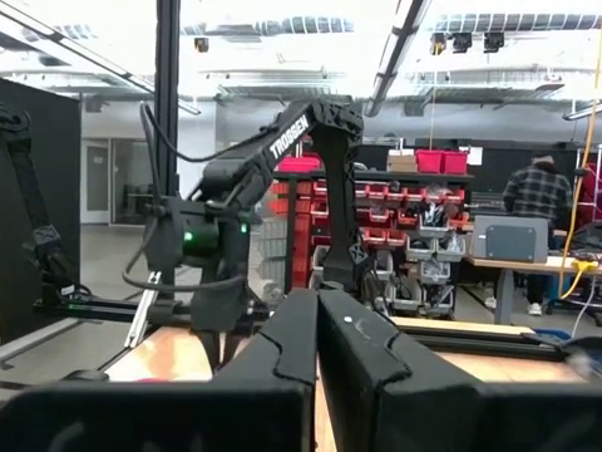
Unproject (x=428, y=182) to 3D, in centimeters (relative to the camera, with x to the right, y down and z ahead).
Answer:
(67.4, -23.0, 220.0)

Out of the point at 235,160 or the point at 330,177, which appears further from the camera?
the point at 330,177

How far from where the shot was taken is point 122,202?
15.078 ft

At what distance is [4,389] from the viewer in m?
2.065

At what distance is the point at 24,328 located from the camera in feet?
8.913

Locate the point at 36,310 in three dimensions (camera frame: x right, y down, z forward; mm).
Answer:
(-553, 177, 812)

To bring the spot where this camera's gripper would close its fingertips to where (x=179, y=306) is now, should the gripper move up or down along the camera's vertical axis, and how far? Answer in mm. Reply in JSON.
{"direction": "down", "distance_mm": 143}

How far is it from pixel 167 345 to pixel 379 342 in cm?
66.8

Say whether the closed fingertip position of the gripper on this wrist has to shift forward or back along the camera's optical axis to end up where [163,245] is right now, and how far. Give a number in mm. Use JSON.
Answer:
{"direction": "forward", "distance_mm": 308}

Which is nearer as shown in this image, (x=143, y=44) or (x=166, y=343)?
(x=166, y=343)

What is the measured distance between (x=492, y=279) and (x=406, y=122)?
2833mm

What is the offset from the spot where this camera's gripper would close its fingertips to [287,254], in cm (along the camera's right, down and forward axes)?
(-9.1, 16.2, 250.1)

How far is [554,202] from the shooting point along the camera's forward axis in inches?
133.21

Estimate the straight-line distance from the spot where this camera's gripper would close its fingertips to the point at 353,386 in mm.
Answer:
39

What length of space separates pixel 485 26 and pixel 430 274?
257.0cm

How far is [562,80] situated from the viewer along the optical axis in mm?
4411

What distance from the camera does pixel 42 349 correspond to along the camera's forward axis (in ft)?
8.574

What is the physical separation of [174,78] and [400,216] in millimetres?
1678

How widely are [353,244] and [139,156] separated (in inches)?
176.01

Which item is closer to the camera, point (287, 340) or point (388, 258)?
point (287, 340)

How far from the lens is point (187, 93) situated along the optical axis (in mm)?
4531

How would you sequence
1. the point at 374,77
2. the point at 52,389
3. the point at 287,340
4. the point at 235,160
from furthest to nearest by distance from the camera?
the point at 374,77
the point at 235,160
the point at 287,340
the point at 52,389

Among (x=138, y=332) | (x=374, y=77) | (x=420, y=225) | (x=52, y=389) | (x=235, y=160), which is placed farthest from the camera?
(x=374, y=77)

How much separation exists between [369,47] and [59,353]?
3.852 m

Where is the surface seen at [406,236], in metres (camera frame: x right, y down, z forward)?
(0.565, 0.057, 2.211)

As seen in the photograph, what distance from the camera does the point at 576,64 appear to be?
418.9cm

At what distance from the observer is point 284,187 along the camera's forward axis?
262.4 centimetres
